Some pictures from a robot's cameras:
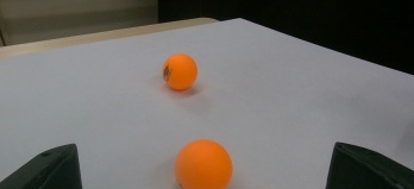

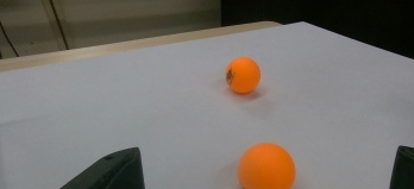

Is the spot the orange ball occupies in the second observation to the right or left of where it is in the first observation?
Right

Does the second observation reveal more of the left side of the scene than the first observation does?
Yes

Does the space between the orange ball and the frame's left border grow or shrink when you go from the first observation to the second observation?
Grow

